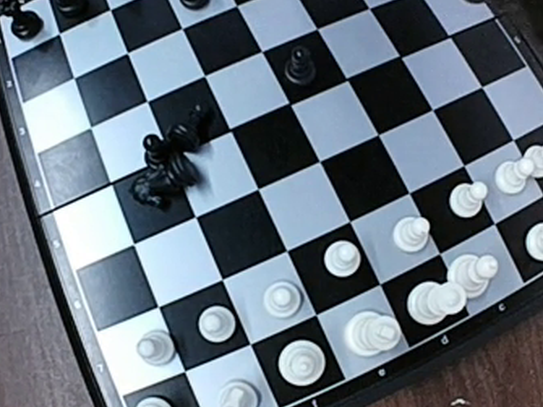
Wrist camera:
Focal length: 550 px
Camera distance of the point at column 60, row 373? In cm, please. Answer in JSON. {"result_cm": 25.1}
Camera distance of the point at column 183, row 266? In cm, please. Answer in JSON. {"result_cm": 24.7}
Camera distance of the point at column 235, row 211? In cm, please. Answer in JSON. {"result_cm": 25.2}
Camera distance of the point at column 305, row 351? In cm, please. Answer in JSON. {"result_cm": 23.3}
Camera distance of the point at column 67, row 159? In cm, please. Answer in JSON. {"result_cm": 26.1}
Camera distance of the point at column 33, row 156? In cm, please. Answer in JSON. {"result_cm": 26.2}
